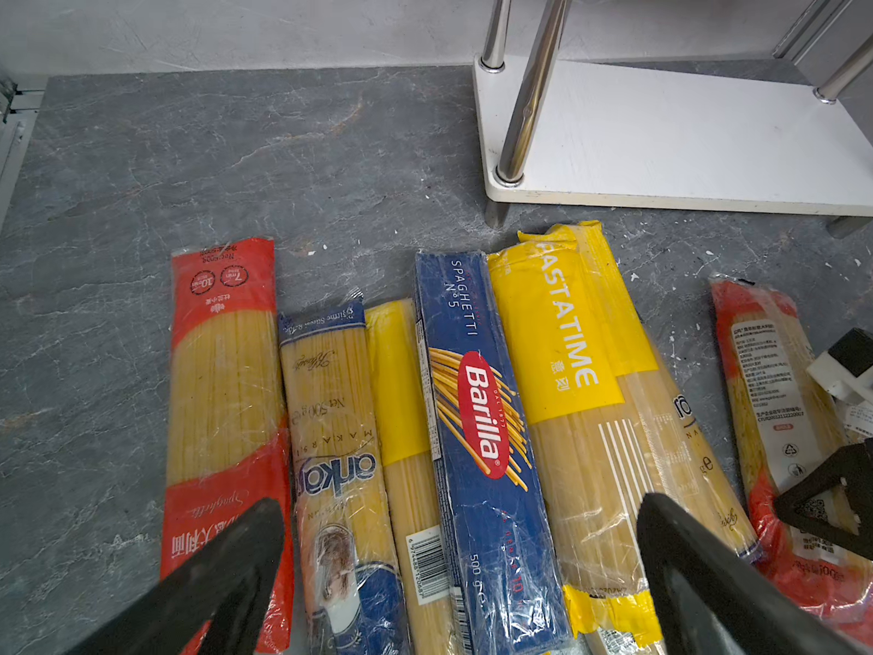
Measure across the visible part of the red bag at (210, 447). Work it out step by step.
Actual size: about 7.9 cm
Endpoints: (169, 449), (286, 445)
Apparent size = sqrt((286 - 169)^2 + (449 - 445)^2) = 117 px
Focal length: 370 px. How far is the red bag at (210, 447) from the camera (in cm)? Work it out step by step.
Distance = focal length * actual size / apparent size = 370 * 7.9 / 117 = 25.0 cm
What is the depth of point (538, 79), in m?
0.265
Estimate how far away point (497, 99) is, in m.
0.400
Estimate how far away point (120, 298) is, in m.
0.322
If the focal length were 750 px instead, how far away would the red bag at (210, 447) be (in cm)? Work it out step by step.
Distance = focal length * actual size / apparent size = 750 * 7.9 / 117 = 50.6 cm
